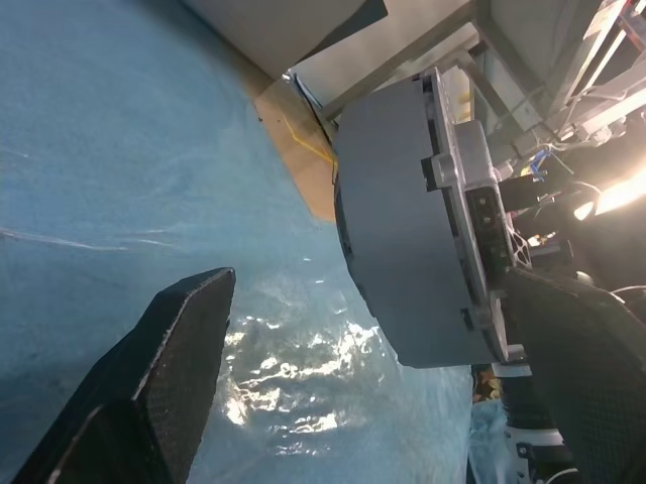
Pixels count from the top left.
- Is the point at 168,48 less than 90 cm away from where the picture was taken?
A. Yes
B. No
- A.
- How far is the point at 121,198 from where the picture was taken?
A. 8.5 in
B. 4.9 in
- A.
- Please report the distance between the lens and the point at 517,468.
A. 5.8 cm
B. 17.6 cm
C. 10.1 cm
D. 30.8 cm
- D.
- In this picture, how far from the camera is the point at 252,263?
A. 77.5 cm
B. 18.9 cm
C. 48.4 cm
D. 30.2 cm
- D.
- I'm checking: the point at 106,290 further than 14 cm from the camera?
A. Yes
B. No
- A.
